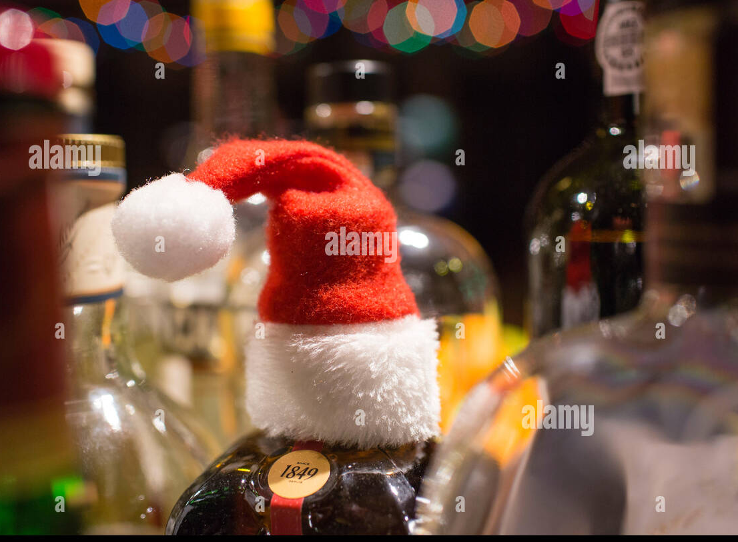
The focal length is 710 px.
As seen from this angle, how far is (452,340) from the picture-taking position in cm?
55

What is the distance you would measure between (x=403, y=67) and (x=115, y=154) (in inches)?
42.7

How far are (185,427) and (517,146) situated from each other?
100cm

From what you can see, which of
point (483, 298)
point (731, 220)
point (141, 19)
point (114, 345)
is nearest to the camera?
point (731, 220)

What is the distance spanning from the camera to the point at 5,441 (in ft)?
0.80

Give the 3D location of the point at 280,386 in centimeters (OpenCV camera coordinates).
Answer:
(-4, 6, 34)

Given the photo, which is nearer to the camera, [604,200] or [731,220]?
[731,220]

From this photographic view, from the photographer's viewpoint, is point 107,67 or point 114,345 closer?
point 114,345

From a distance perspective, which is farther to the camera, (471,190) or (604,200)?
(471,190)

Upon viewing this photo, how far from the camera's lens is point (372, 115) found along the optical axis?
0.56 m

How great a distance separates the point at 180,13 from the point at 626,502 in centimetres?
113

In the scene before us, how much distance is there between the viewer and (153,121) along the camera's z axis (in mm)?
1289

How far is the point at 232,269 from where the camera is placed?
0.63 metres

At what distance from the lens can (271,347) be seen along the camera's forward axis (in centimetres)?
34

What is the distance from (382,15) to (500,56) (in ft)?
0.83

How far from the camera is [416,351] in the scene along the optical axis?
35 cm

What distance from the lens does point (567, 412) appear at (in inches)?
12.2

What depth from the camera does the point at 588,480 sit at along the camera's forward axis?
0.99ft

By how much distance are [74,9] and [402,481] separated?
1.07 metres

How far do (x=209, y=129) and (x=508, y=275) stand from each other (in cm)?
77

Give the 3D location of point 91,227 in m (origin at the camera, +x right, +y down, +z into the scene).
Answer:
(-0.15, -0.02, 0.38)

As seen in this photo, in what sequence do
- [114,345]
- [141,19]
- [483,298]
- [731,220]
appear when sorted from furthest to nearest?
[141,19]
[483,298]
[114,345]
[731,220]

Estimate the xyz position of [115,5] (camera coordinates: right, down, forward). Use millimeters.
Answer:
(-389, -408, 1096)
